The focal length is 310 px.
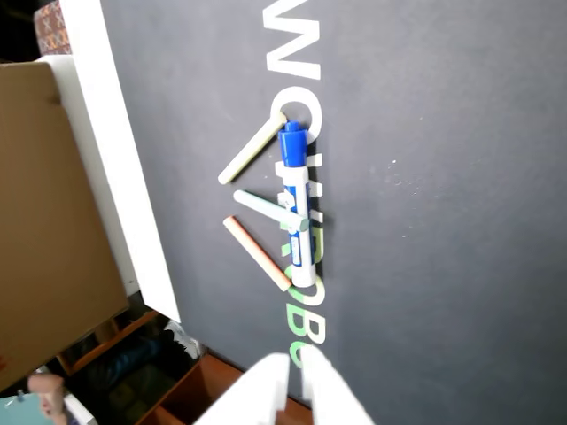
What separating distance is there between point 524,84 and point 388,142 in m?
0.064

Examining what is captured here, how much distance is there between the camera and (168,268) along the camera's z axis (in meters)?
0.374

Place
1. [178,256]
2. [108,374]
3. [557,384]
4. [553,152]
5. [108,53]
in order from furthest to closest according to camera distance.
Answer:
[108,374], [178,256], [108,53], [557,384], [553,152]

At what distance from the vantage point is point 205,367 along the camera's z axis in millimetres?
1752

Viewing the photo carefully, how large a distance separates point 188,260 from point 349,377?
7.89 inches

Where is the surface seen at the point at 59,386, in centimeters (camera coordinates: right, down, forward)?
(-97.6, 74.7, 133.8)

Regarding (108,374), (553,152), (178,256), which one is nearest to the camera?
(553,152)

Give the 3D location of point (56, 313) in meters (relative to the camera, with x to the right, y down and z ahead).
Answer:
(-0.326, 0.140, 0.444)

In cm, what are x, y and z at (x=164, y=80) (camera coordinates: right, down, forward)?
(-9.9, -11.5, 26.0)

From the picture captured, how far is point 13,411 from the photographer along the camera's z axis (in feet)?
5.009

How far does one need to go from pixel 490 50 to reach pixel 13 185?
488 millimetres

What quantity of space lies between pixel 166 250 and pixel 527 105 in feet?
1.132

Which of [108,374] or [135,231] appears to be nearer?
[135,231]

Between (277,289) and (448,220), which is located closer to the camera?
(448,220)

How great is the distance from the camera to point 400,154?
0.174 metres

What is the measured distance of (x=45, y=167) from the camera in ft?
1.322

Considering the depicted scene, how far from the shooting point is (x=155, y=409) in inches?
61.45

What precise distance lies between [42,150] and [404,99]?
0.441m

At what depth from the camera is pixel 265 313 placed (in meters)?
0.299

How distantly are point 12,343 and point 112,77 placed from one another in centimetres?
37.4

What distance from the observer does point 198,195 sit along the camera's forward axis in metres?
0.290

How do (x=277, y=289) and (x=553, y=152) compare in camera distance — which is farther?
(x=277, y=289)

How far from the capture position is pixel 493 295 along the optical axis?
174 mm
